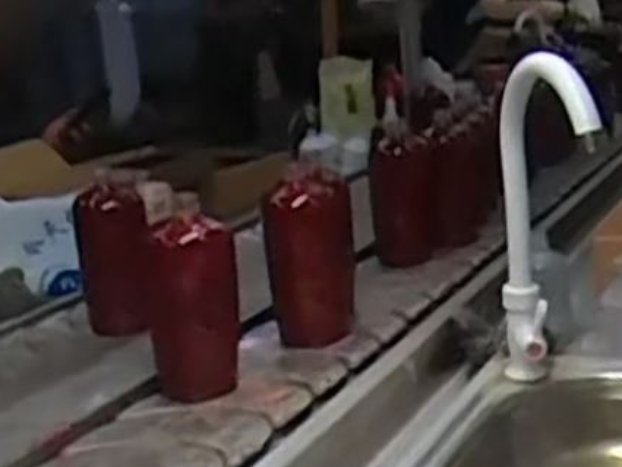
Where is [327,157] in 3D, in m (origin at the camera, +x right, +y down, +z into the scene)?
(0.035, -0.165, 2.325)

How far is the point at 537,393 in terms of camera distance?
40.89 inches

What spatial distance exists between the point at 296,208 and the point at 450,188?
409 millimetres

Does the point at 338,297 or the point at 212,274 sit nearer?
the point at 212,274

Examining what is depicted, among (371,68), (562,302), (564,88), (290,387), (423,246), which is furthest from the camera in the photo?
(371,68)

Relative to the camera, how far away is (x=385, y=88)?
8.962 ft

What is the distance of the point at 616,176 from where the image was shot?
6.202 feet

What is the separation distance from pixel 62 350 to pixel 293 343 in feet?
0.931

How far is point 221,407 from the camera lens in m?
1.014

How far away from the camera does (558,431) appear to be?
1.064 metres

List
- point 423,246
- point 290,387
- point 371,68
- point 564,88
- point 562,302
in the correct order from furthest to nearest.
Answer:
point 371,68
point 423,246
point 562,302
point 290,387
point 564,88

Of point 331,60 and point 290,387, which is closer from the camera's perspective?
point 290,387

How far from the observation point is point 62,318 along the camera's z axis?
53.98 inches

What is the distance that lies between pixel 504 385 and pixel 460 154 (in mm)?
492

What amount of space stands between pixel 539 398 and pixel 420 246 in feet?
1.901

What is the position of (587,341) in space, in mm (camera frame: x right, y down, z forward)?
(286, 112, 1093)

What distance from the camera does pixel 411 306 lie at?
1229mm

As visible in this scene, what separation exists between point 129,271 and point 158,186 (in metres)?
0.542

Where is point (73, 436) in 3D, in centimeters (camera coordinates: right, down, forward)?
(-21.1, 18.1, 95.6)

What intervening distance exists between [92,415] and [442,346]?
1.295 feet

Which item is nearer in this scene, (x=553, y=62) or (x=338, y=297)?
(x=553, y=62)

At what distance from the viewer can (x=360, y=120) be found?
2.465 metres

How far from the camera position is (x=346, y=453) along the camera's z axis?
0.960 m
